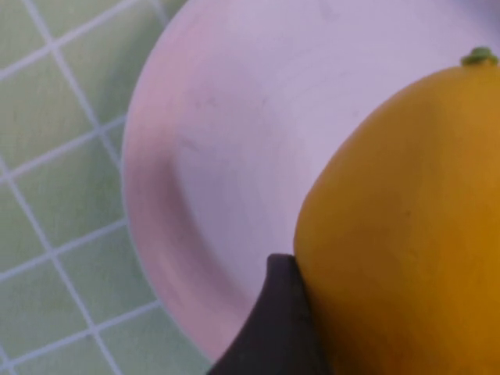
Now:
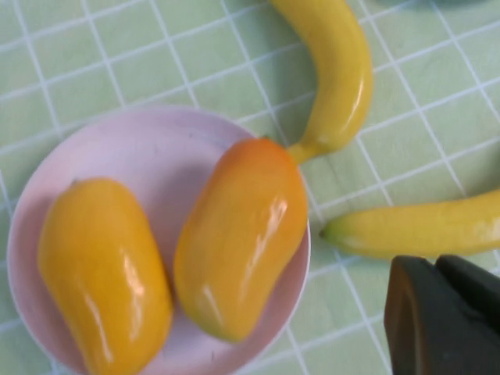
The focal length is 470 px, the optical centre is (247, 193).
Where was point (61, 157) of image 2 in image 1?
[174, 48]
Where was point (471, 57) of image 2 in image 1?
out of view
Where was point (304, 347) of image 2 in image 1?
out of view
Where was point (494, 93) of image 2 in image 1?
out of view
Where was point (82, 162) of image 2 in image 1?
[206, 50]
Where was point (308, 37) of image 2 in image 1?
out of view
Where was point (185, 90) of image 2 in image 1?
out of view
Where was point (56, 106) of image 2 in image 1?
out of view
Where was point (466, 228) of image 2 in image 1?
out of view
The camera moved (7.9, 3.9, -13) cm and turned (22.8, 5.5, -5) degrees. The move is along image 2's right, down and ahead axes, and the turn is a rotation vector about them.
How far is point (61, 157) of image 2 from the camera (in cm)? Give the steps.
In image 1: (174, 48)
Lens distortion: small
Without the rotation = (174, 48) rotated by (-22.8, -5.5, 5) degrees = (135, 231)
Disparity in x = 135 - 61 = 74 px
Pixels from centre = 135 - 247 = -112 px
Depth = (focal length · move right - pixels from centre · move ahead) / disparity = (470 · 7.9 - (-112) · (-13)) / 74 = (3713 - 1456) / 74 = 2257 / 74 = 30.5 cm
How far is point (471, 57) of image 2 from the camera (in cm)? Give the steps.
In image 1: out of view, so can't triangulate
Depth ≈ 34.4 cm
